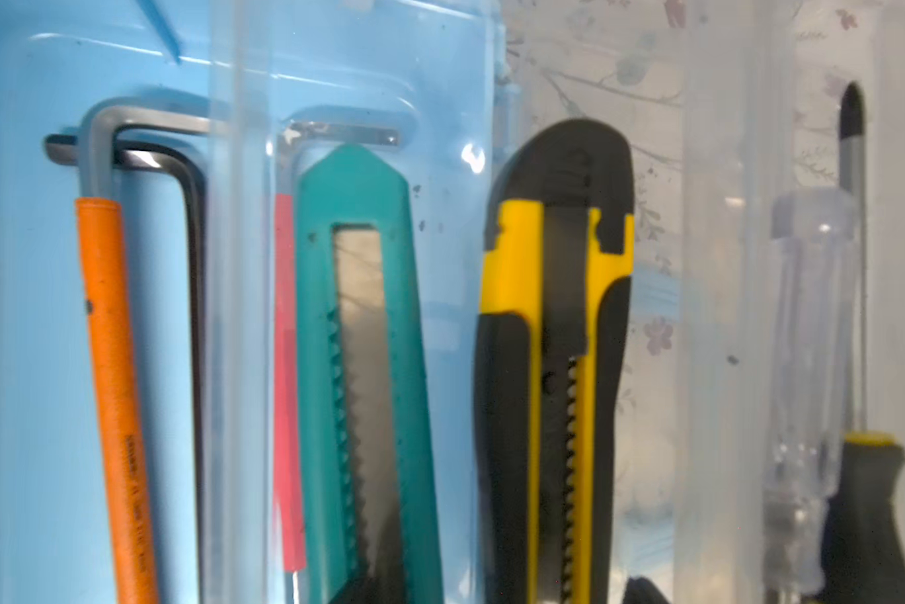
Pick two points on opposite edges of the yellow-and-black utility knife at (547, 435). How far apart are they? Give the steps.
Real span ≈ 3.5 cm
Edges: (474, 430), (613, 440)
Span in pixels = sqrt((613 - 474)^2 + (440 - 430)^2) = 139 px
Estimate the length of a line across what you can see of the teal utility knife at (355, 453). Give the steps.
Real span ≈ 2.7 cm
Edges: (300, 458), (430, 447)
Span in pixels = sqrt((430 - 300)^2 + (458 - 447)^2) = 130 px
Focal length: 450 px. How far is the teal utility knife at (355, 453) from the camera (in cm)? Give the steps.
Depth = focal length * real span / span in pixels = 450 * 2.7 / 130 = 9.3 cm
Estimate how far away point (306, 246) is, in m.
0.09
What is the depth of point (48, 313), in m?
0.15
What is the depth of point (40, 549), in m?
0.15
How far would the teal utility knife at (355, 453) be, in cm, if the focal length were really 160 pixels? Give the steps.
Depth = focal length * real span / span in pixels = 160 * 2.7 / 130 = 3.3 cm
